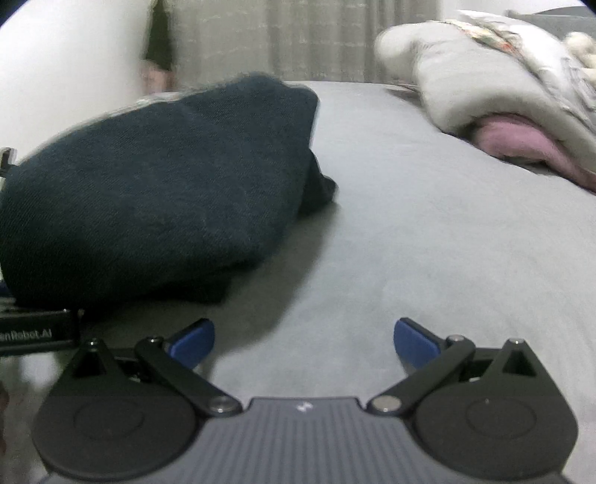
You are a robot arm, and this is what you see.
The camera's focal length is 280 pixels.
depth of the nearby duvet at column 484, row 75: 0.403 m
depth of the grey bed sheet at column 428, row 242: 0.230 m
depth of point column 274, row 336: 0.161 m
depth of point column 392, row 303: 0.180 m
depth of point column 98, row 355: 0.067 m
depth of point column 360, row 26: 1.579 m
